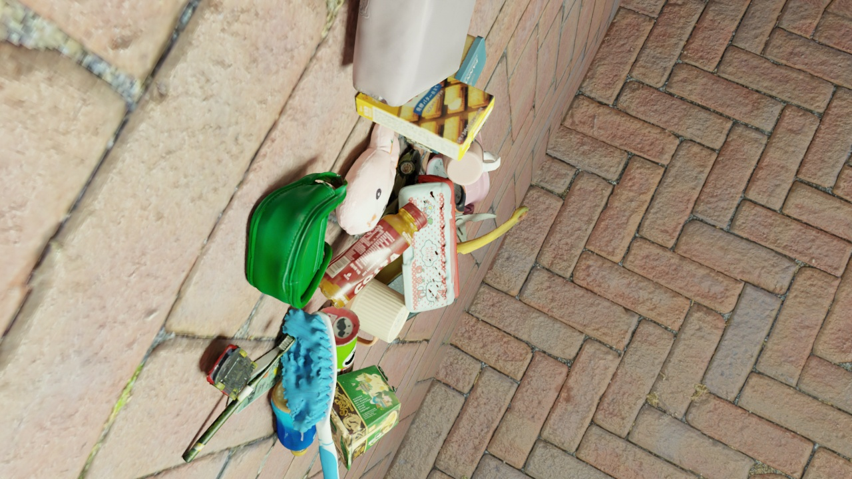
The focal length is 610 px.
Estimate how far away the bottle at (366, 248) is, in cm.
84.4
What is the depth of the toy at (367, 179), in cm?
79.9
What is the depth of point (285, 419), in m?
0.92
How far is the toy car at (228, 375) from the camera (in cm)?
68.0
